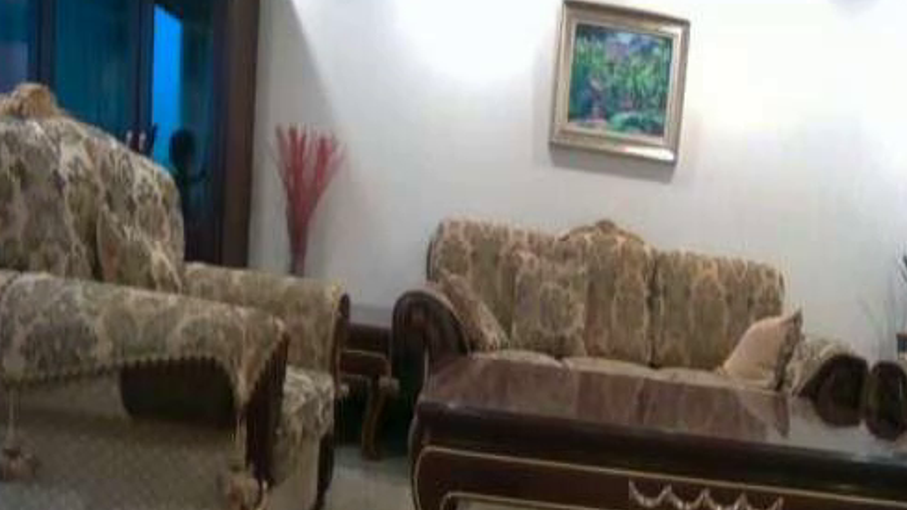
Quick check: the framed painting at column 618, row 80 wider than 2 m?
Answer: no
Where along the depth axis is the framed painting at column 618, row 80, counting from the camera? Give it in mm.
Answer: around 3686 mm
